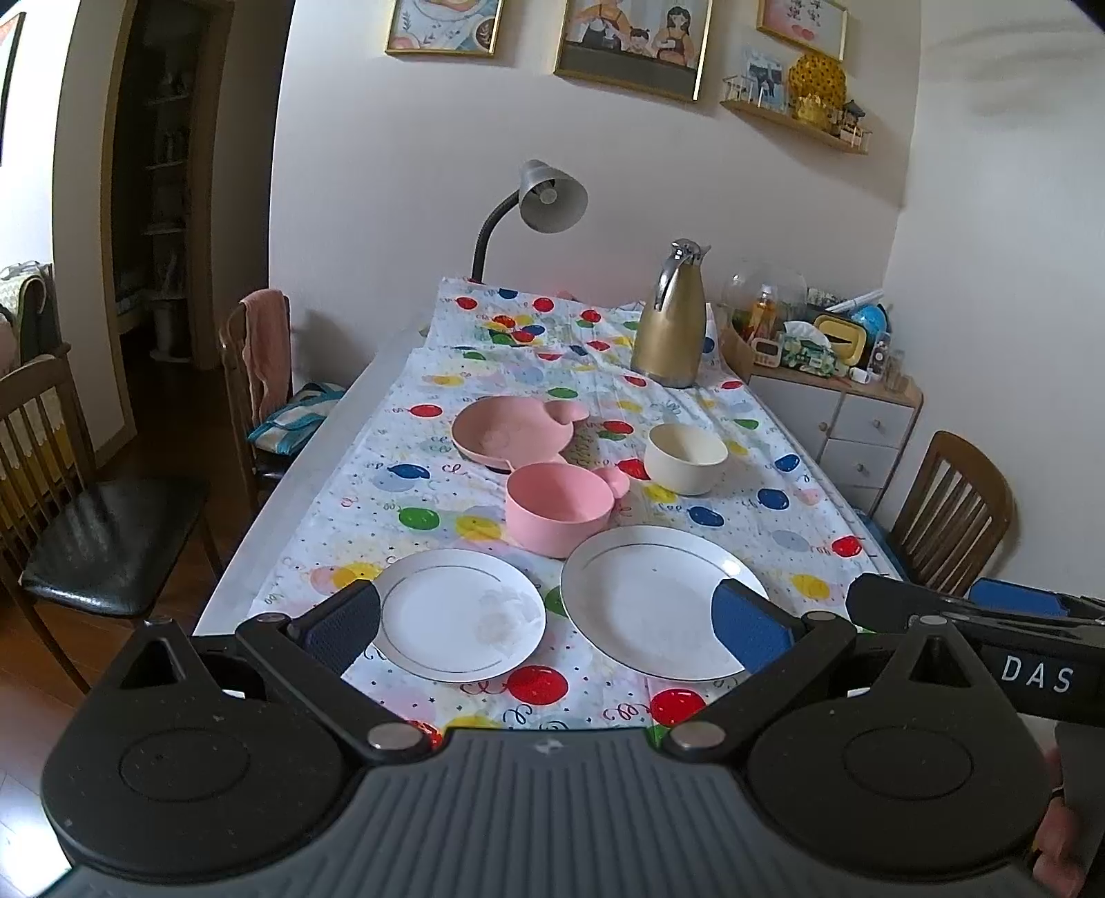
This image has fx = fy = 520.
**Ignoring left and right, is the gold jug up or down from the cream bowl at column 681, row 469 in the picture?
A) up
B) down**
A)

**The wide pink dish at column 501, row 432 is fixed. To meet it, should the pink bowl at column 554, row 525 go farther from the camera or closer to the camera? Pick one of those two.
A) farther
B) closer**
A)

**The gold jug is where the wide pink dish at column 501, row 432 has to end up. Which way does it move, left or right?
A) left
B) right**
B)

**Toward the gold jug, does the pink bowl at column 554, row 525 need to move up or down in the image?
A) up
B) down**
A)

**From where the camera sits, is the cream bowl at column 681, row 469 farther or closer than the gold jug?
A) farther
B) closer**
B)

